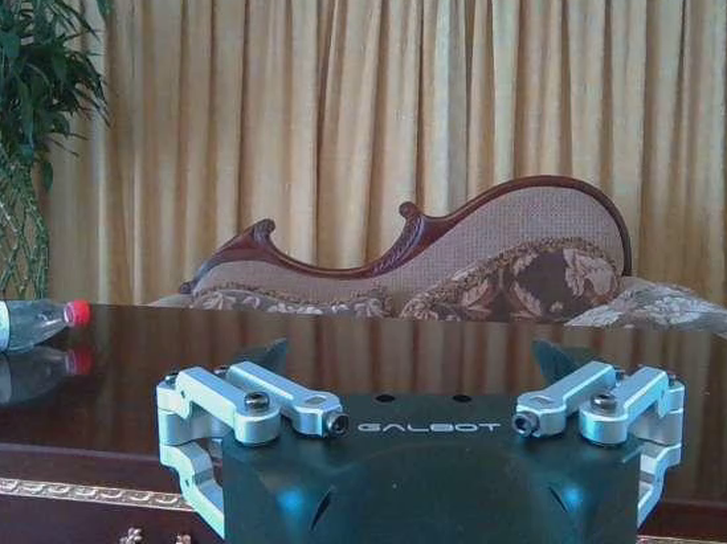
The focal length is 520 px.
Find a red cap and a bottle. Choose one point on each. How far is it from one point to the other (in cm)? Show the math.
Red cap: pixel (76, 309), depth ≈ 64.1 cm
Bottle: pixel (8, 326), depth ≈ 58.0 cm
Gap across the image ≈ 4.1 cm
Depth gap = 64.1 - 58.0 = 6.1 cm
Straight-line distance = √(gap across the image² + depth gap²) = √(4.1² + 6.1²) = 7.3 cm
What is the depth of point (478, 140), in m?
2.481
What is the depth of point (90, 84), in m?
2.128
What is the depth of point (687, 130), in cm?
239.1
